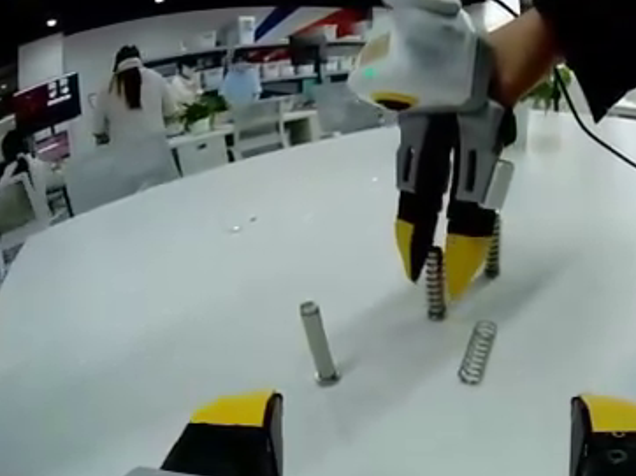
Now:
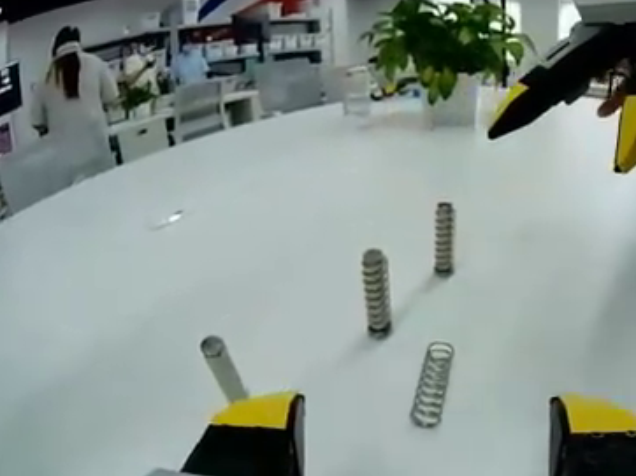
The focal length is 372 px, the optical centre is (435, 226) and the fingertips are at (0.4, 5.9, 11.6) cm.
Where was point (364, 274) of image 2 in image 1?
[428, 266]
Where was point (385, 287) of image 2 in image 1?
[443, 277]
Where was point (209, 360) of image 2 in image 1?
[305, 319]
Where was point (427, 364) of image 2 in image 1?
[471, 344]
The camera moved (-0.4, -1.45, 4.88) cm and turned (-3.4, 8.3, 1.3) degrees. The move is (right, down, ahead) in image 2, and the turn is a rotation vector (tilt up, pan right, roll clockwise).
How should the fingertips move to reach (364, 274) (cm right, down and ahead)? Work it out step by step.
Same point in image 1: (428, 266)
Lens distortion: small
Corrected for the turn = (428, 266) rotated by (3.4, -8.3, -1.3) degrees = (374, 245)
Parallax in y = 245 - 274 = -29 px
Pixels from centre = 245 - 226 = 19 px
Depth = (focal length * move down - pixels from centre * move ahead) / parallax = (372 * (-1.45) - 19 * 4.88) / (-29) = (-539.4 - 92.72) / (-29) = -632.12 / (-29) = 21.8 cm
Right of the camera = (x - centre x) * depth / focal length = (364 - 435) * 21.8 / 372 = -4.2 cm
Down from the camera = (y - centre y) * depth / focal length = (274 - 226) * 21.8 / 372 = 2.8 cm
From the fingertips = (right, down, depth) - fingertips = (-4.2, 2.8, 21.8) - (0.4, 5.9, 11.6) = (-4.6, -3.1, 10.2) cm
Is that point where the fingertips would close? no
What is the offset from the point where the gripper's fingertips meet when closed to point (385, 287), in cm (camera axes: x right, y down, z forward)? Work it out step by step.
Same point in image 1: (443, 277)
Lens distortion: small
Corrected for the turn = (443, 277) rotated by (3.4, -8.3, -1.3) degrees = (390, 255)
Parallax in y = 255 - 287 = -32 px
Pixels from centre = 255 - 226 = 29 px
Depth = (focal length * move down - pixels from centre * move ahead) / parallax = (372 * (-1.45) - 29 * 4.88) / (-32) = (-539.4 - 141.52) / (-32) = -680.92 / (-32) = 21.3 cm
Right of the camera = (x - centre x) * depth / focal length = (385 - 435) * 21.3 / 372 = -2.9 cm
Down from the camera = (y - centre y) * depth / focal length = (287 - 226) * 21.3 / 372 = 3.5 cm
From the fingertips = (right, down, depth) - fingertips = (-2.9, 3.5, 21.3) - (0.4, 5.9, 11.6) = (-3.3, -2.4, 9.7) cm
Is that point where the fingertips would close? no
